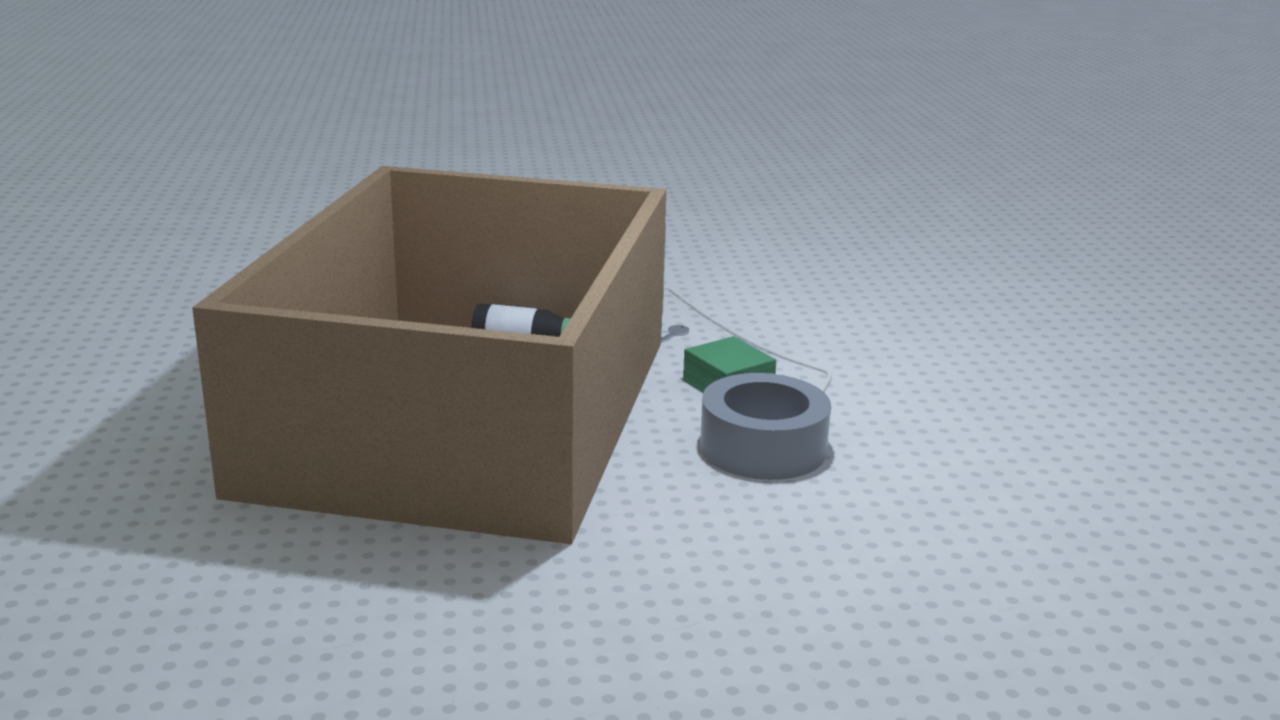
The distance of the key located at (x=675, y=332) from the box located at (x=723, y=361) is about 0.5 ft.
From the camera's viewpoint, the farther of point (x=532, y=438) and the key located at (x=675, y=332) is the key located at (x=675, y=332).
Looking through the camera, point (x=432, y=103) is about 7.6 ft away.
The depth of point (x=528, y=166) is 6.5 ft.
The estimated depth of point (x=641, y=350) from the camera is 4.2 ft.
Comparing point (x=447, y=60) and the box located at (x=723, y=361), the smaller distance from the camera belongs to the box located at (x=723, y=361).
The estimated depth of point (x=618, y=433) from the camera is 3.9 ft.
